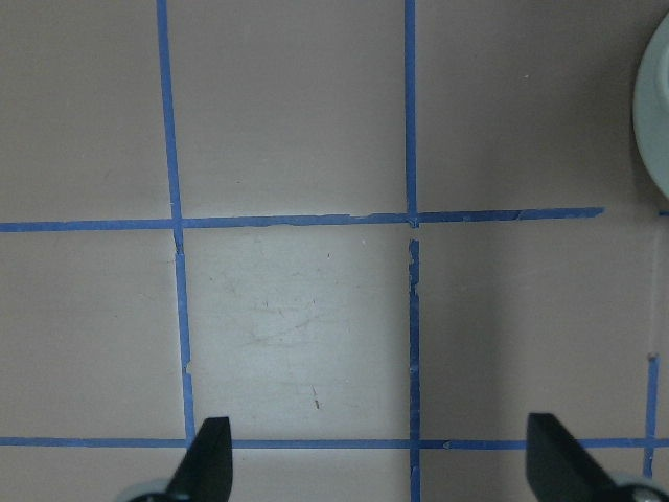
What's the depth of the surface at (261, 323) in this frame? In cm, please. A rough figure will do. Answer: Roughly 50 cm.
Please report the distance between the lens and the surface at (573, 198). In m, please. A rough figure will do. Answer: Roughly 0.47 m.
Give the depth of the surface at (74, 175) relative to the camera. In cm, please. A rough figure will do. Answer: Roughly 49 cm.
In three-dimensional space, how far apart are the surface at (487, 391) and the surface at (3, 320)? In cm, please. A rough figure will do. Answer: Roughly 52 cm.
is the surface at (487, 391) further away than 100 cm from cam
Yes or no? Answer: No.
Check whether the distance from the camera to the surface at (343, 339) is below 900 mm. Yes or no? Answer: Yes.
